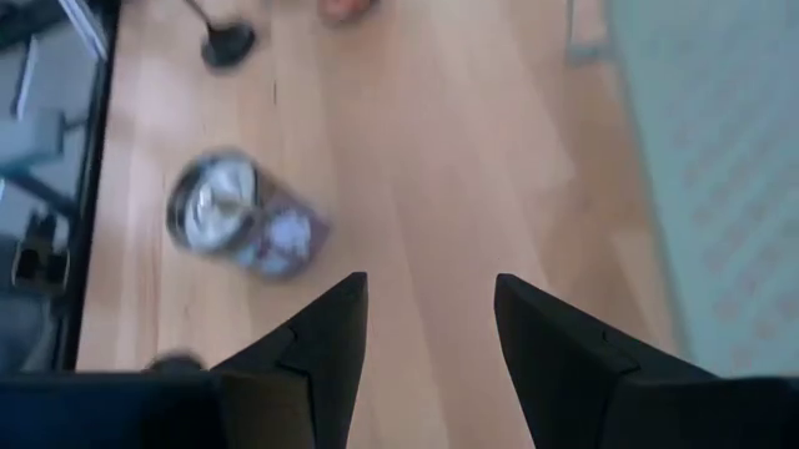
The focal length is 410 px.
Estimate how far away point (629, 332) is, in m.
0.253
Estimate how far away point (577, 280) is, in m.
0.273
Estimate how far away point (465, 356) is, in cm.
27.6
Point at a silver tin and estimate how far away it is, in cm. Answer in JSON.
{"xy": [240, 220], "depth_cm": 26.1}
